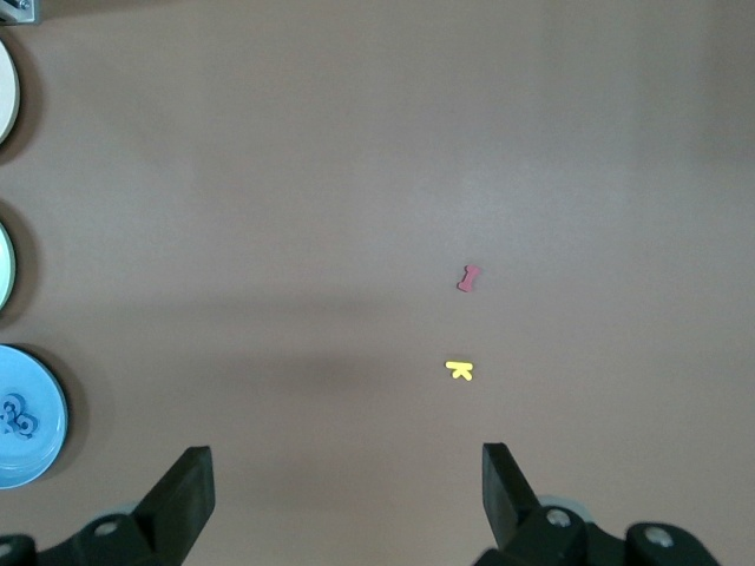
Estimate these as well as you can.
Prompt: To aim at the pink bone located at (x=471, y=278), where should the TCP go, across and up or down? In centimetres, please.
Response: 12.9 centimeters right, then 2.0 centimeters up

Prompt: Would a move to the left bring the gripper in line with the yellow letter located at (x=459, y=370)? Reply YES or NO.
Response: NO

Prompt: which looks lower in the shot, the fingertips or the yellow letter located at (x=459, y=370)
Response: the fingertips

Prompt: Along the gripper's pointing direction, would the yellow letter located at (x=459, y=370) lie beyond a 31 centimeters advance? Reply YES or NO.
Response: YES

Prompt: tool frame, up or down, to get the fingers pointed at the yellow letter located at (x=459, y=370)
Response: down

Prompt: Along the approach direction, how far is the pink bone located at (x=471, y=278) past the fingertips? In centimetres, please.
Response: 41.3 centimeters

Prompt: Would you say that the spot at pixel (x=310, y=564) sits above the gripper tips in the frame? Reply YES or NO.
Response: NO

